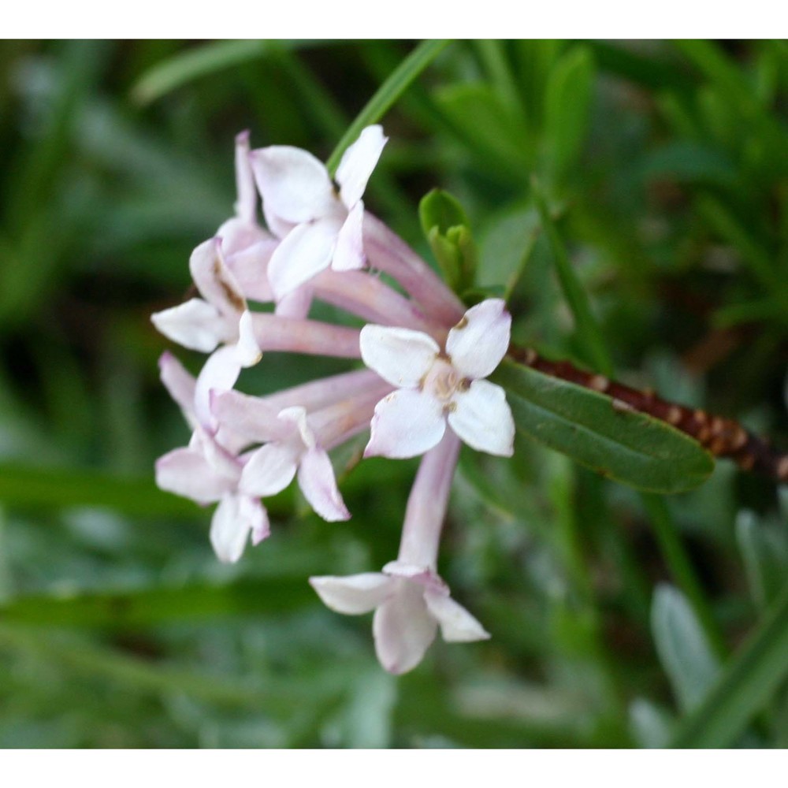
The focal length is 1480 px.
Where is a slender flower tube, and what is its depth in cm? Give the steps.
Pixel: (409, 576)
Edges: (388, 668), (447, 432)
Size in pixels = √((447 - 388)² + (668 - 432)²) = 243 px
Real size ≈ 1.6 cm
Distance = focal length × real size / size in pixels = 1480 × 1.6 / 243 = 9.7 cm
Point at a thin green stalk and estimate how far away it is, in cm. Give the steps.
Pixel: (683, 570)
Edges: (647, 492), (722, 658)
Size in pixels = √((722 - 647)² + (658 - 492)²) = 182 px
Real size ≈ 1.4 cm
Distance = focal length × real size / size in pixels = 1480 × 1.4 / 182 = 11.4 cm
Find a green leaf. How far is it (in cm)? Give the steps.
Pixel: (602, 432)
Edges: (490, 378), (704, 479)
Size in pixels = √((704 - 490)² + (479 - 378)²) = 237 px
Real size ≈ 1.5 cm
Distance = focal length × real size / size in pixels = 1480 × 1.5 / 237 = 9.4 cm
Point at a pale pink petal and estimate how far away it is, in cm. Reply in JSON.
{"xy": [244, 180], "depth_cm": 9.9}
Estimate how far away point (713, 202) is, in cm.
12.9
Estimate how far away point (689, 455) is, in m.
0.091
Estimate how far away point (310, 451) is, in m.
0.089
